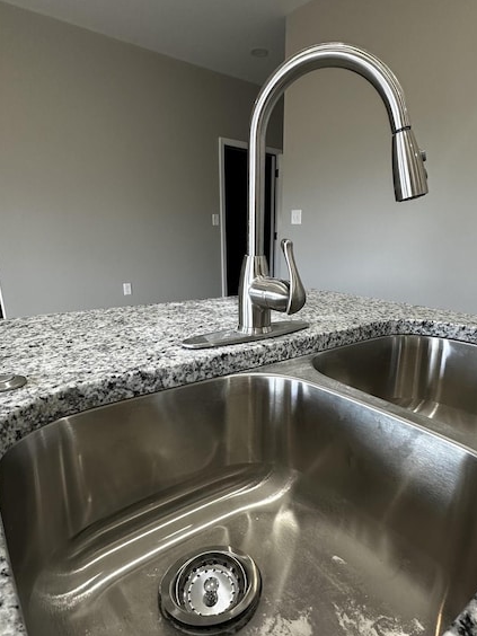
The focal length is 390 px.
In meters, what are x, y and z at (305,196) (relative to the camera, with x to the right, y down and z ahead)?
(0.48, -0.82, 2.73)

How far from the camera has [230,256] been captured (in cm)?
448

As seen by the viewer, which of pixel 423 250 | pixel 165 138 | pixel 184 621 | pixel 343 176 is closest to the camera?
pixel 184 621

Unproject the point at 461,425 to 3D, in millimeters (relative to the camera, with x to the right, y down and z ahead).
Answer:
(484, 234, 771)

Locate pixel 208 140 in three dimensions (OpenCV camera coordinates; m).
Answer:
(-0.25, -1.63, 3.85)

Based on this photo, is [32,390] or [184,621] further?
[32,390]

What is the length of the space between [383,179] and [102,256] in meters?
2.31

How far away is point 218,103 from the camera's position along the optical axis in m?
3.87

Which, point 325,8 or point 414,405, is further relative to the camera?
point 325,8

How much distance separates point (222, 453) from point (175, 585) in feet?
0.67

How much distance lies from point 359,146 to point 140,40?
6.67ft

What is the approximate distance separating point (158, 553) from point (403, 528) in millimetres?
334

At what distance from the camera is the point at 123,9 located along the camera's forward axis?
2.85 metres

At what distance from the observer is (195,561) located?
1.57 ft

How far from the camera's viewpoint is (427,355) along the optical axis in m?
0.85

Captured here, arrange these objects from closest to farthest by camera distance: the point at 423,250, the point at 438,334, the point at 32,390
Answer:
the point at 32,390, the point at 438,334, the point at 423,250

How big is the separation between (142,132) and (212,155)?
685 mm

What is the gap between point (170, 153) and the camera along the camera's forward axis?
12.0ft

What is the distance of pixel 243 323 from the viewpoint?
74 centimetres

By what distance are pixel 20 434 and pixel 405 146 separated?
63 cm

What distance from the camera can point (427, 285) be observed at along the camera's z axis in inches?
81.8

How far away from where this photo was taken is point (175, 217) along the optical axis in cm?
376
